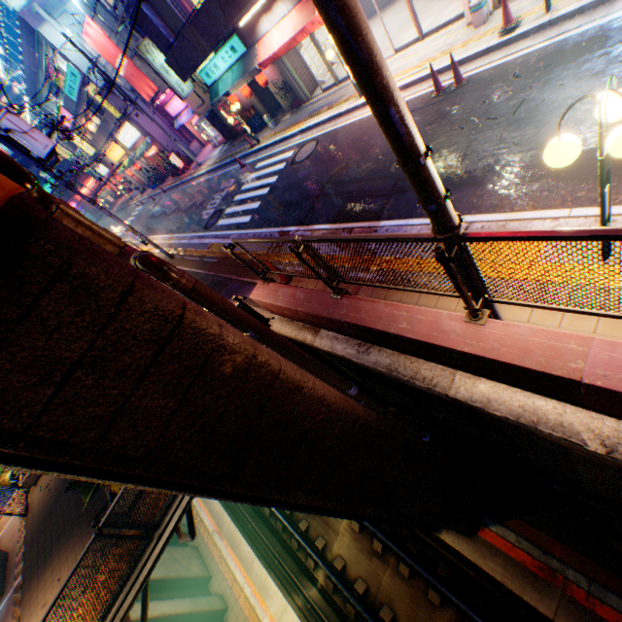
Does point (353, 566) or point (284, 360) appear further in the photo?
point (353, 566)

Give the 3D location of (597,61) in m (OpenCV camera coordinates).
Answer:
(5.58, -4.86, 6.07)

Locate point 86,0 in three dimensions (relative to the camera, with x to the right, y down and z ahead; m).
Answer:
(-13.04, -18.08, 18.11)

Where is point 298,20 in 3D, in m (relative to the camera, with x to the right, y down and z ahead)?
(-0.45, -10.79, 11.57)

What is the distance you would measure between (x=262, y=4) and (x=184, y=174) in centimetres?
1846

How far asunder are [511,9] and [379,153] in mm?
4957

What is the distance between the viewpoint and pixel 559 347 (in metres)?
3.03

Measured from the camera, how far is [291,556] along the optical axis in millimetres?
12133

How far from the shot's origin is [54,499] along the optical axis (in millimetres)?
10180

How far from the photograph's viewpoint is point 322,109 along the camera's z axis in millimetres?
13898

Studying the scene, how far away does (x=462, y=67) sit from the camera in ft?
29.2

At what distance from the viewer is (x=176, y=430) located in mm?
2564

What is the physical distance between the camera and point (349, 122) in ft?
38.9

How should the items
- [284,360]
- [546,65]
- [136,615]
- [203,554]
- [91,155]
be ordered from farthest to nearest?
[91,155]
[203,554]
[136,615]
[546,65]
[284,360]

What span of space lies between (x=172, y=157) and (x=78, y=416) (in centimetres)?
2935

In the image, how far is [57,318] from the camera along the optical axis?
6.40 ft

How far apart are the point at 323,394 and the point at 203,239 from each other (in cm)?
1319

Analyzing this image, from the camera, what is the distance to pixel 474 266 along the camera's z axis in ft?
10.3

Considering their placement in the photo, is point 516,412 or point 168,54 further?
point 168,54

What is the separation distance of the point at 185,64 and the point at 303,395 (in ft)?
61.4

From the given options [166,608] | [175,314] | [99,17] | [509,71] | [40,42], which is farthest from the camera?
[40,42]

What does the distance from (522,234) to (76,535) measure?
11.8 meters

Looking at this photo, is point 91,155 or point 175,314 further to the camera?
point 91,155
